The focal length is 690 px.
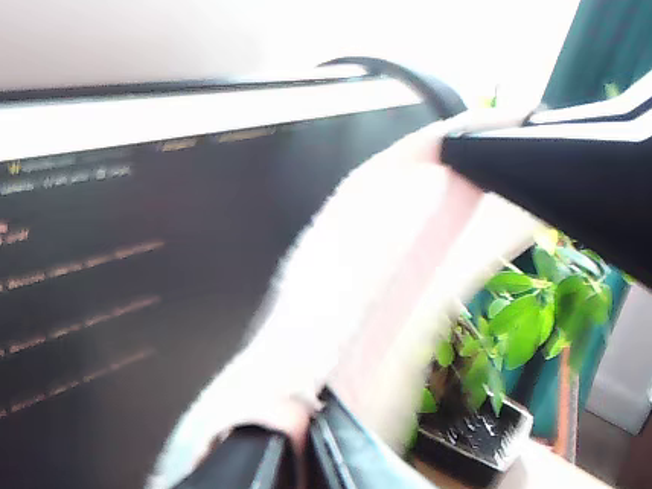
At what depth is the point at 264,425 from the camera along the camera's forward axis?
0.353 feet

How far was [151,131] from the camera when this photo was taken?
342 millimetres

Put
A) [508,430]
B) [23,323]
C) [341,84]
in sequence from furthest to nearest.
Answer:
[508,430] → [341,84] → [23,323]

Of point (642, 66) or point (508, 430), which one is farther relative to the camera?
point (642, 66)

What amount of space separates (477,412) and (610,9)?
0.59m

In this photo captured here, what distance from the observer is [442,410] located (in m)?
0.78

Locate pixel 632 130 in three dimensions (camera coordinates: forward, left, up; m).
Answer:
(0.214, -0.091, 0.034)

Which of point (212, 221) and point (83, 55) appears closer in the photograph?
point (212, 221)

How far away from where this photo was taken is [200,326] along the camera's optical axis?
0.41 meters

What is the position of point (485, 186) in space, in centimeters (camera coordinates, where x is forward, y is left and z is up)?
(23.4, -5.3, 1.9)

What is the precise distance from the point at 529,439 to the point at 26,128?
0.72 meters

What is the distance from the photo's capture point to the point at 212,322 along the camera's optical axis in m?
0.41

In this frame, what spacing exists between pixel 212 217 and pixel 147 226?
45mm

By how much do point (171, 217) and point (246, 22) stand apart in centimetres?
28.0

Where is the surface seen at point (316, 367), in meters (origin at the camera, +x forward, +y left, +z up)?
(0.124, 0.002, -0.022)

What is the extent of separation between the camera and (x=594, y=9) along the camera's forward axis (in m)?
0.99

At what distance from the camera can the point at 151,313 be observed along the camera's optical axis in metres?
0.37

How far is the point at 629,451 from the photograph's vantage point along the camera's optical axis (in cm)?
163.8

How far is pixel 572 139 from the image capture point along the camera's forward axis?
0.710 ft

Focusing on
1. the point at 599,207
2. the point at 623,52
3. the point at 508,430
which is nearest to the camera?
the point at 599,207

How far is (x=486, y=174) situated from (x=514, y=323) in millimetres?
492

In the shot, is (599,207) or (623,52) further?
(623,52)
